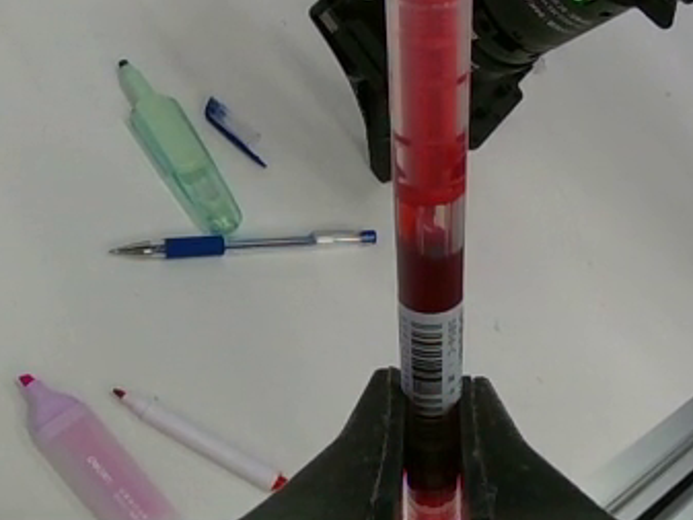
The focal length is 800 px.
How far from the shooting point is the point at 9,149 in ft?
1.376

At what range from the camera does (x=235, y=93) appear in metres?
0.474

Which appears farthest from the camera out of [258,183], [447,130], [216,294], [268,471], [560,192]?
[560,192]

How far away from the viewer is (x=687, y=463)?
44.4 cm

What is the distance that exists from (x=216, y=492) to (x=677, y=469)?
26.0cm

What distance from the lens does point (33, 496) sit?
13.72 inches

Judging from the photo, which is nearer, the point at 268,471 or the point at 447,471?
the point at 447,471

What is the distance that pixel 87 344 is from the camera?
0.384m

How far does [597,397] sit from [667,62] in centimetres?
30.1

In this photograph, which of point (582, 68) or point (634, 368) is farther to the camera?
point (582, 68)

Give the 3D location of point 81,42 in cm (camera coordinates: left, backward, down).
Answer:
(14.2, -46.0, -11.8)

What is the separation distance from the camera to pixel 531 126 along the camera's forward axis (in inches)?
20.82

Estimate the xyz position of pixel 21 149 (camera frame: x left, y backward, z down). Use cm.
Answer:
(15.9, -42.1, -5.5)

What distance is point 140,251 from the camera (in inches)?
16.13

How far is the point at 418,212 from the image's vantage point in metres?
0.104

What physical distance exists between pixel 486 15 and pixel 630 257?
23.9cm

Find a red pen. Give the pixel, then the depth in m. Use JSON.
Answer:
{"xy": [430, 157], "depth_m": 0.100}

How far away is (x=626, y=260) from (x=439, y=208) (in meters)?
0.430
